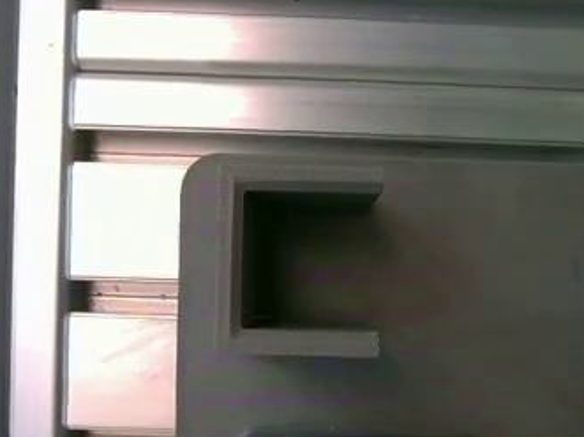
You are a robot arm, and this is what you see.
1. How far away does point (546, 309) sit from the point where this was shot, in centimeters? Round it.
18 cm.
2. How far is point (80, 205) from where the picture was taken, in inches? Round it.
7 in.
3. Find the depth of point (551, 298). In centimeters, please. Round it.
18 cm.
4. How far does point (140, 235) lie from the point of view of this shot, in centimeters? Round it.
19 cm.
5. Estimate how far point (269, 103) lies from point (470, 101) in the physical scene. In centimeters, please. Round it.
5 cm.
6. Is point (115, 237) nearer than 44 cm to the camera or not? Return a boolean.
True
